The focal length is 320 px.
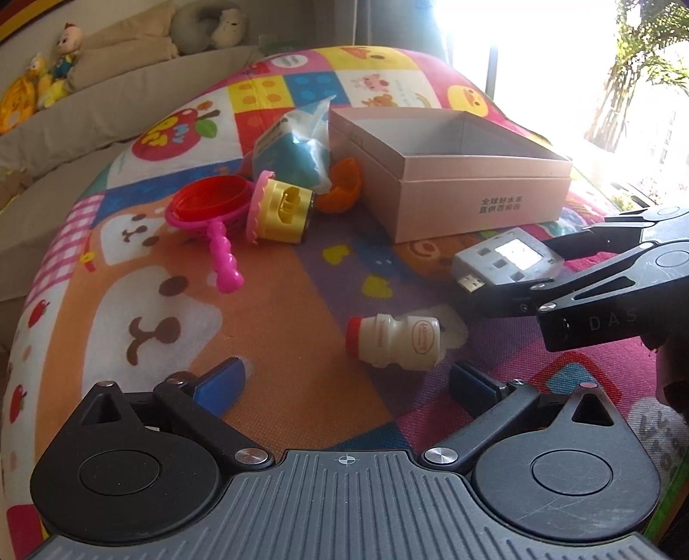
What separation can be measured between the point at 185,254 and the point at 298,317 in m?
0.12

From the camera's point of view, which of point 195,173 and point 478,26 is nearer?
point 195,173

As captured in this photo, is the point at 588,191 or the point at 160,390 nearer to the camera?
the point at 160,390

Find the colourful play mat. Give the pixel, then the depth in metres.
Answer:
(267, 310), 0.188 metres

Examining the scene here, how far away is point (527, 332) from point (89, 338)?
278mm

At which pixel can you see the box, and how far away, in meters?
(477, 202), 0.235 meters

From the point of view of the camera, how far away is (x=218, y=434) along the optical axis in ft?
0.22

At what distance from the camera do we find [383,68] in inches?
21.17

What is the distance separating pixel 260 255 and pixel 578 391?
211mm

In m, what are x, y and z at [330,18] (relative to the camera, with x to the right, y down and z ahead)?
(-0.048, -0.835, 0.755)

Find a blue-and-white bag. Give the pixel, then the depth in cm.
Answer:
(297, 142), 24.8 cm

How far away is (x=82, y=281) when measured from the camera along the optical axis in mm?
202

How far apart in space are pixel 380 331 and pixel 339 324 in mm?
41

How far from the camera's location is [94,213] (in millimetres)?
288

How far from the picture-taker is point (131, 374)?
145 millimetres

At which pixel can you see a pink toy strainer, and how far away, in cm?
(215, 216), 21.8 cm

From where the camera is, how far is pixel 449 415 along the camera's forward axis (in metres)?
0.14

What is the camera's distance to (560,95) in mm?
1543

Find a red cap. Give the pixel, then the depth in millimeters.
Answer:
[353, 337], 150 millimeters

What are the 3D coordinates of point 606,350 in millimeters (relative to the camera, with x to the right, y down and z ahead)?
(171, 43, 156)

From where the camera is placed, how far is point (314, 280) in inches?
8.25

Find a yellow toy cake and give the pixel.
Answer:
[281,207]

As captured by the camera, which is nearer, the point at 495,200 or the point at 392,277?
the point at 392,277
